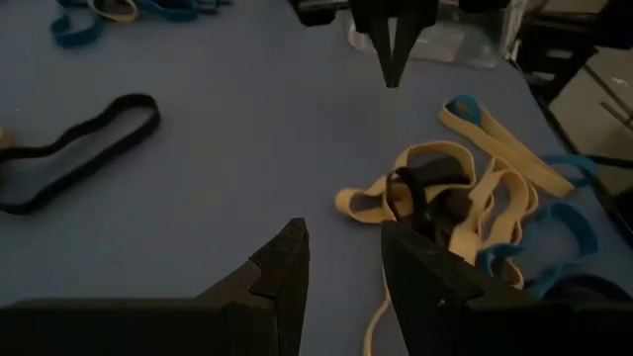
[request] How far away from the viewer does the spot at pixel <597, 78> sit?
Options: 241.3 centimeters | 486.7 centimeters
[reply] 241.3 centimeters
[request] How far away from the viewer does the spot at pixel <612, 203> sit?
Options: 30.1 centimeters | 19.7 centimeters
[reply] 30.1 centimeters
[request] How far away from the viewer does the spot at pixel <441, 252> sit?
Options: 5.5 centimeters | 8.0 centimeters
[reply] 8.0 centimeters
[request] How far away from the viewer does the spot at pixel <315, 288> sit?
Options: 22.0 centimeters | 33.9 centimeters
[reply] 22.0 centimeters
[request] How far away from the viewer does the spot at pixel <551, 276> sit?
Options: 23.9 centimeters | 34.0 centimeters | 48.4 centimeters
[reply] 23.9 centimeters
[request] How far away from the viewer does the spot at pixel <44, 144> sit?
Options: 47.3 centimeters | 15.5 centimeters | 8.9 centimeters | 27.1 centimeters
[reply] 27.1 centimeters
